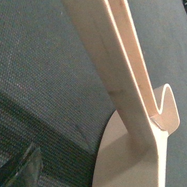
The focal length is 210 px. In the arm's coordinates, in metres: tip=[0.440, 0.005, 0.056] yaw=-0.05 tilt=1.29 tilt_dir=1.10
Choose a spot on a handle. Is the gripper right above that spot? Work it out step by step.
Handle: at (113, 52)
Spot straight below the gripper: (33, 163)
Offset right in the picture: about -0.030 m (measured parallel to the ground, though from here the point appears right of the landing spot)
Offset up in the picture: about 0.027 m
Picture right, in the arm's axes = (cos(yaw), sin(yaw)) = (cos(-0.05), sin(-0.05)) = (0.999, -0.050)
Picture up, in the arm's axes = (-sin(yaw), cos(yaw)) = (0.050, 0.999)
Move = offset right * picture right + offset up * picture up = -0.030 * (0.999, -0.050) + 0.027 * (0.050, 0.999) = (-0.029, 0.028) m
Goal = tip + move = (0.440, 0.005) + (-0.029, 0.028) = (0.411, 0.033) m
Length of the move = sqrt((-0.029)^2 + 0.028^2) = 0.040 m
Lined up (within 0.02 m)? 0.040 >= 0.02, so no
